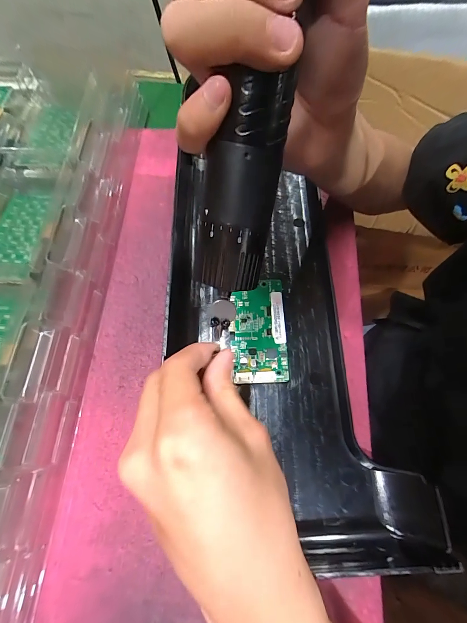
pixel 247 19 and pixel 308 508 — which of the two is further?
pixel 308 508

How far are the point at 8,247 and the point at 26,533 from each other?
218 mm

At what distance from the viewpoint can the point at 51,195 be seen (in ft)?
0.996

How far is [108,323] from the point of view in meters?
0.285

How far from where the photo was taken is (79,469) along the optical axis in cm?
23.4

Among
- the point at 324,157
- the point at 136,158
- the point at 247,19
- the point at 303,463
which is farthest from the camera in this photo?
the point at 136,158

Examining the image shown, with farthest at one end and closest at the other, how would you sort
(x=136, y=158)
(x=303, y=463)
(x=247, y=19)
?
1. (x=136, y=158)
2. (x=303, y=463)
3. (x=247, y=19)

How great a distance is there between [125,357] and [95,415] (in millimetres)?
51

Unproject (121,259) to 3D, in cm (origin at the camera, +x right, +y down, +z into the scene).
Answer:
(-10.7, -4.8, 31.3)

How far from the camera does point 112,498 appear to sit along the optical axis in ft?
0.727

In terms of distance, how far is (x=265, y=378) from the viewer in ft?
0.800

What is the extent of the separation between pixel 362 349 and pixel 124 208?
28.0 cm

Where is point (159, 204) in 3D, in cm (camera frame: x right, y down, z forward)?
(-7.7, -11.2, 34.3)

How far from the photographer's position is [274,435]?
231 mm

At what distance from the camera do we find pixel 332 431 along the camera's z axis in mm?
233

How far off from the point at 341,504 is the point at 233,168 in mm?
230

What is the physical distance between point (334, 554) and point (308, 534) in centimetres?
2.0

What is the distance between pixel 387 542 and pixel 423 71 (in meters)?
0.527

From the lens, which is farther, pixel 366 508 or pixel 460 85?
pixel 460 85

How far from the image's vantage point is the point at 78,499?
0.225 m

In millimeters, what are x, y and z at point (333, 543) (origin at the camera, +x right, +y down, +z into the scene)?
(68, 158, 188)

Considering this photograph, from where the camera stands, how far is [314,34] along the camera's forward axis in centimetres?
13.4

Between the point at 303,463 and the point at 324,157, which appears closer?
the point at 324,157
